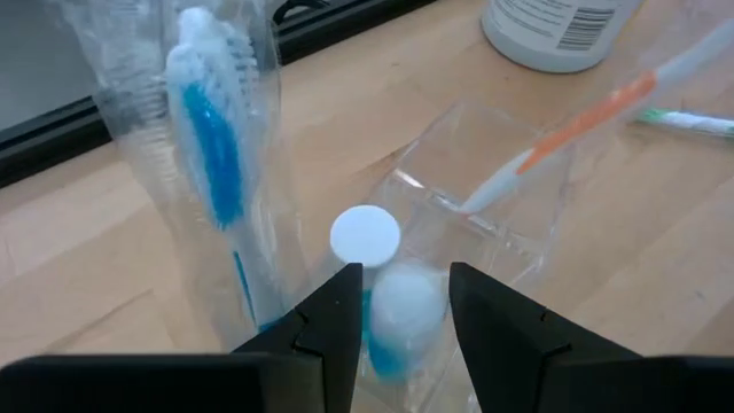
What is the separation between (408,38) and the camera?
301 mm

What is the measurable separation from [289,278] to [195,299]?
0.169 ft

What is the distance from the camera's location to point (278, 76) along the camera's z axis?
0.27 m

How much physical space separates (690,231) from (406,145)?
7.22 inches

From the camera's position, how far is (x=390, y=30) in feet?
1.00

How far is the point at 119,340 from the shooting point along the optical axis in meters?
0.19

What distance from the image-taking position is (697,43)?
12.01 inches

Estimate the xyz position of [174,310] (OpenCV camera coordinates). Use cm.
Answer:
(-10.5, 5.4, 19.9)

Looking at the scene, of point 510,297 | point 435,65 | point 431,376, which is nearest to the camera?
point 510,297

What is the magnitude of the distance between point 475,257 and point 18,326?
249 millimetres

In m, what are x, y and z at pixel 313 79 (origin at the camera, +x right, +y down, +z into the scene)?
(-0.042, -0.098, 0.277)

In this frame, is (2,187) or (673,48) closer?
(2,187)

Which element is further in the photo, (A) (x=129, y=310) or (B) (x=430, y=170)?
(B) (x=430, y=170)

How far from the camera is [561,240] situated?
0.22 metres

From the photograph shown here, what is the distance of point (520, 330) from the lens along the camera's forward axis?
0.07 m

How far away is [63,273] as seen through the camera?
0.677ft

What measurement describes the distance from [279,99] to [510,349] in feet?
0.78
